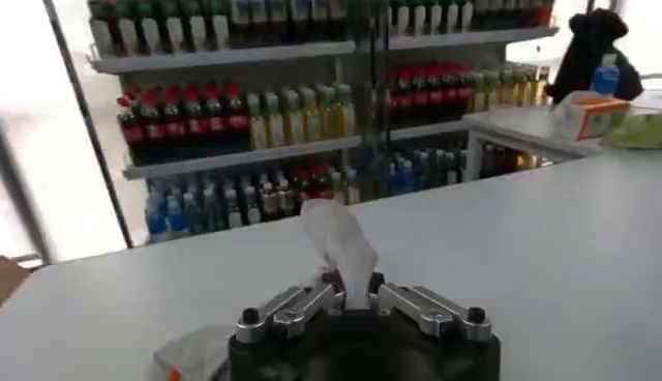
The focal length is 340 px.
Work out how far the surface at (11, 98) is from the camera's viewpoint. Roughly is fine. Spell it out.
one hundred fifty-six centimetres
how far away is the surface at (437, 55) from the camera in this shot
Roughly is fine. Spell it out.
one hundred seventy-five centimetres
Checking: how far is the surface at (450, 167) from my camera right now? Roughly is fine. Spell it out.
one hundred fifty-eight centimetres
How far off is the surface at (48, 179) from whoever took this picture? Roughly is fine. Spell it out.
one hundred seventy-one centimetres
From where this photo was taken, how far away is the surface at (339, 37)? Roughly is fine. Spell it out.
one hundred thirty-three centimetres
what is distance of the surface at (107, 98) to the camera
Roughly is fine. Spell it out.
one hundred forty-eight centimetres
